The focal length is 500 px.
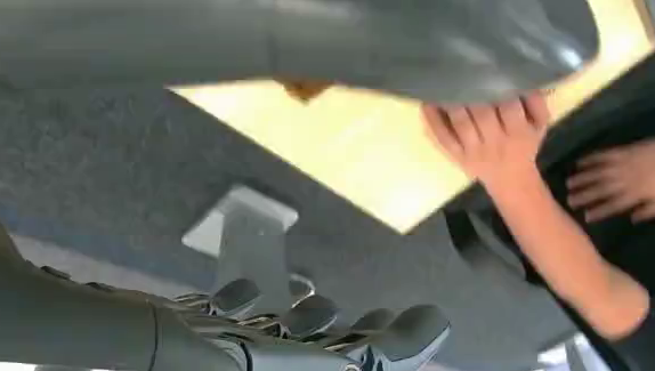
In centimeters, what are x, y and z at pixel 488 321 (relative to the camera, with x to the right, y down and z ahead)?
(90.7, 76.8, 280.5)

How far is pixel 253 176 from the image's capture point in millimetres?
1620

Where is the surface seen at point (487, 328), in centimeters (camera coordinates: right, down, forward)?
(92.2, 82.6, 287.0)

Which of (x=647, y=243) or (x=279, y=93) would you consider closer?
(x=279, y=93)

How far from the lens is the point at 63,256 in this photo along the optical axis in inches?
65.76

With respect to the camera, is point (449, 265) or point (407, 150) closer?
point (407, 150)

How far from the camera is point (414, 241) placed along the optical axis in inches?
82.35

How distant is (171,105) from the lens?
4.466 ft

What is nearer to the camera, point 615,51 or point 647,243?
point 615,51

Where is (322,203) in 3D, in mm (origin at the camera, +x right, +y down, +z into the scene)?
(-21, 67, 1789)

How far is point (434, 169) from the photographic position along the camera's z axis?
0.617 meters

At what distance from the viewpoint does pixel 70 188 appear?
1.478 metres

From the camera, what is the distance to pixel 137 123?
1.373 m

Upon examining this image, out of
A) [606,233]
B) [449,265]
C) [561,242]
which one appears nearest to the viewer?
[561,242]

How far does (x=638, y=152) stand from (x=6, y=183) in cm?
157.0

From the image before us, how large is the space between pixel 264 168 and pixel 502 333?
81.57 inches

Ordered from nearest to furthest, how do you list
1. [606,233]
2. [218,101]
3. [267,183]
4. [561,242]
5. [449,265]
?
[218,101] < [561,242] < [606,233] < [267,183] < [449,265]

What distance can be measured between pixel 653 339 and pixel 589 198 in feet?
0.774

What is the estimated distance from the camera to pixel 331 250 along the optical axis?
2.000 m

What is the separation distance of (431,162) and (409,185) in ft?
0.135

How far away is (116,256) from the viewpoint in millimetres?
1734

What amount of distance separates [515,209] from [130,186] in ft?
4.109

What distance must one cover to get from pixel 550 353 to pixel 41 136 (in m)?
3.302
